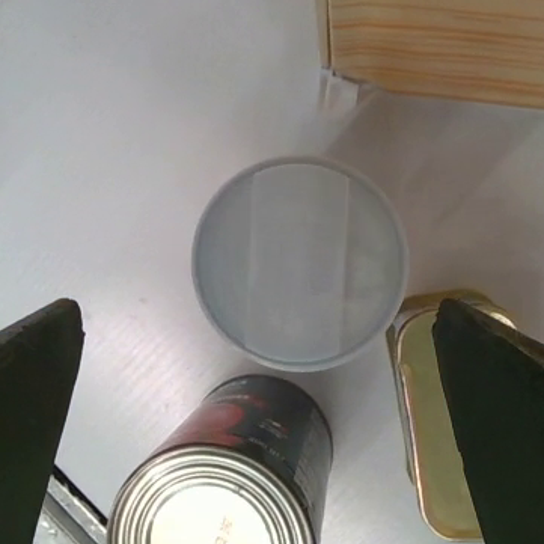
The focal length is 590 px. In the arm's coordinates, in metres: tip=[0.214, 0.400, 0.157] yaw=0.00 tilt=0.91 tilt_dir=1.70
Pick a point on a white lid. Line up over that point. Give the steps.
White lid: pixel (300, 261)
Where the gripper would land: (273, 303)
Offset right in the picture: about 0.009 m
Offset up in the picture: about 0.013 m
Picture right, in the arm's axes = (cos(yaw), sin(yaw)) = (cos(0.00), sin(0.00)) = (1.000, 0.000)
Picture up, in the arm's axes = (-sin(yaw), cos(yaw)) = (0.000, 1.000)
Move = offset right * picture right + offset up * picture up = 0.009 * (1.000, 0.000) + 0.013 * (0.000, 1.000) = (0.009, 0.013) m
New position = tip + move = (0.214, 0.400) + (0.009, 0.013) = (0.223, 0.413) m
Distance to move = sqrt(0.009^2 + 0.013^2) = 0.016 m
Lined up already (within 0.02 m)? 0.016 < 0.02, so yes
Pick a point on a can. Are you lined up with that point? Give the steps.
Can: pixel (217, 519)
Where the gripper would land: (273, 303)
Offset right in the picture: about -0.021 m
Offset up in the picture: about -0.074 m
Picture right, in the arm's axes = (cos(yaw), sin(yaw)) = (cos(0.00), sin(0.00)) = (1.000, 0.000)
Picture up, in the arm's axes = (-sin(yaw), cos(yaw)) = (0.000, 1.000)
Move = offset right * picture right + offset up * picture up = -0.021 * (1.000, 0.000) + (-0.074) * (0.000, 1.000) = (-0.021, -0.074) m
New position = tip + move = (0.214, 0.400) + (-0.021, -0.074) = (0.193, 0.326) m
Distance to move = sqrt((-0.021)^2 + (-0.074)^2) = 0.077 m
Lined up (within 0.02 m)? 0.077 >= 0.02, so no
